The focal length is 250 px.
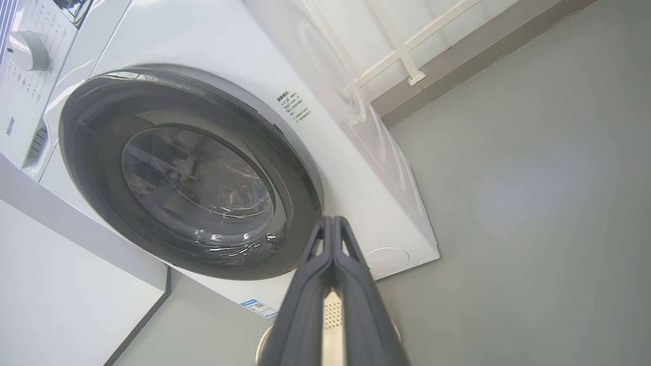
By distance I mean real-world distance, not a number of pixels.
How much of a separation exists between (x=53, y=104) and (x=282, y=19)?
1.302 ft

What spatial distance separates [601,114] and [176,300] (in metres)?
1.89

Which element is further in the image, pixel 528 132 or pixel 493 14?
pixel 493 14

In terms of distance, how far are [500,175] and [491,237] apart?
181 mm

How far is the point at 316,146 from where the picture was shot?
1.333ft

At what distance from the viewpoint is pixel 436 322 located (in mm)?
478

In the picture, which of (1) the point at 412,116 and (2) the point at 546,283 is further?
(1) the point at 412,116

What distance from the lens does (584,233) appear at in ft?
1.35

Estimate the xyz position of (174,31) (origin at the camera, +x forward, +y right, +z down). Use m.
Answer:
(0.315, -0.193, -0.194)

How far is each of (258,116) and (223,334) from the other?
0.91 m

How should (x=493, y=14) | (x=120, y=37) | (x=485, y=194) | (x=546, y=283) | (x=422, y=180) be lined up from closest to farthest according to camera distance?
(x=120, y=37) → (x=546, y=283) → (x=485, y=194) → (x=422, y=180) → (x=493, y=14)

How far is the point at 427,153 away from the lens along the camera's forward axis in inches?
33.81

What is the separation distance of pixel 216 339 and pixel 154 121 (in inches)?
34.67

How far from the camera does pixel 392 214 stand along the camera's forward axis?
0.48 metres

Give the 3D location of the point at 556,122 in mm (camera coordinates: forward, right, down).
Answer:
(606, 584, -149)

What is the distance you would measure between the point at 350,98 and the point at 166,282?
169.0cm

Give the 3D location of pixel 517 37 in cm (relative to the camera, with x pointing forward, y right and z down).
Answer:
(89.9, 72.1, -53.7)

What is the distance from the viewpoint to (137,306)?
1.45 meters

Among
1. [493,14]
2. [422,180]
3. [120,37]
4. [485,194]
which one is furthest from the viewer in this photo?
[493,14]

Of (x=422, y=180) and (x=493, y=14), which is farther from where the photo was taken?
(x=493, y=14)

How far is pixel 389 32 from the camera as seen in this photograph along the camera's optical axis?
1015 mm

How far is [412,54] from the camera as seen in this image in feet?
3.70

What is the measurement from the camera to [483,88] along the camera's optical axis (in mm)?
898
